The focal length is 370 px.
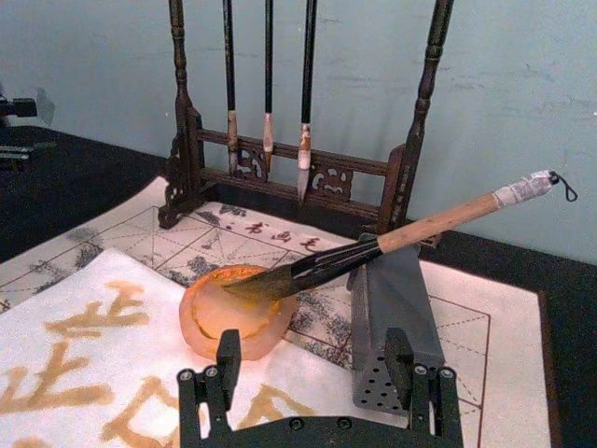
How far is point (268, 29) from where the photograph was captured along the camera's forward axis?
319mm

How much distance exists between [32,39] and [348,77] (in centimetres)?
60.8

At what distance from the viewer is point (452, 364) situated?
27.4cm

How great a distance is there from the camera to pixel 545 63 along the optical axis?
344 mm

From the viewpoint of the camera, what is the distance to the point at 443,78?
38.8 cm

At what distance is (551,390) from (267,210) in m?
0.334

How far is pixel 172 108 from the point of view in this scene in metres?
0.582

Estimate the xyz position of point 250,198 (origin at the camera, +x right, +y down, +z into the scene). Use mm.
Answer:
(-62, -35, 500)

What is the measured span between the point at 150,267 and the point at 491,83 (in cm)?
39.2

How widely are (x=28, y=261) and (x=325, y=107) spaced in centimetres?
37.2

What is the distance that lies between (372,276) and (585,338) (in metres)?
0.199

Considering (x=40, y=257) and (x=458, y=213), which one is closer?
(x=458, y=213)

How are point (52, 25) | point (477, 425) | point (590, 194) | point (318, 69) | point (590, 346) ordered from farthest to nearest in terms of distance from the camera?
point (52, 25), point (318, 69), point (590, 194), point (590, 346), point (477, 425)

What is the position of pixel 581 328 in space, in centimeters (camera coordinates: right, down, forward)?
(24.6, 8.9, 31.3)

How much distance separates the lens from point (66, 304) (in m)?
0.316

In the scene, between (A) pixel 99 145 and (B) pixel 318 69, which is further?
(A) pixel 99 145

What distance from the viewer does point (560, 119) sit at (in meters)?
0.358

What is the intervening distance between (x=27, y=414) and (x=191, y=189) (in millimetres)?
272

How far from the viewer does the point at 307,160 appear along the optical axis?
356 millimetres

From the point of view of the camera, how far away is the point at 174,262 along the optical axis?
0.375 meters

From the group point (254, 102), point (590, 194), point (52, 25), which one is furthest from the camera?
point (52, 25)

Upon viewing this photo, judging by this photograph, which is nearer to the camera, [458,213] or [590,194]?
[458,213]

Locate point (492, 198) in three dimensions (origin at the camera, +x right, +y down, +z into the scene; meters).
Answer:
(0.124, -0.016, 0.231)
